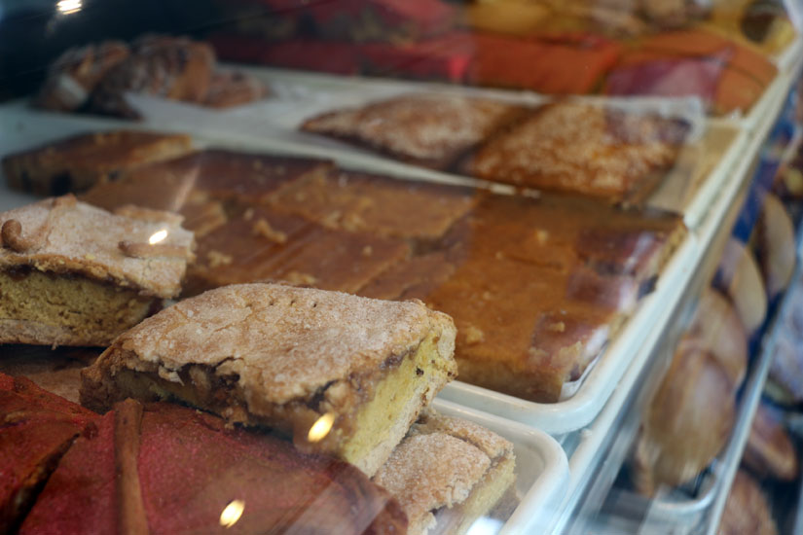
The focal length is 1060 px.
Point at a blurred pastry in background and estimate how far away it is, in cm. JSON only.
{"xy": [143, 77], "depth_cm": 61.5}
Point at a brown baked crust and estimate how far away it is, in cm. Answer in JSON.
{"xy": [276, 356], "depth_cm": 30.4}
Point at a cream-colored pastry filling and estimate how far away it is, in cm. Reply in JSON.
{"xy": [395, 406], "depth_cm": 32.0}
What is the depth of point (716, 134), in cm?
74.1
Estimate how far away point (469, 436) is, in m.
0.351
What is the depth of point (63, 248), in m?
0.353
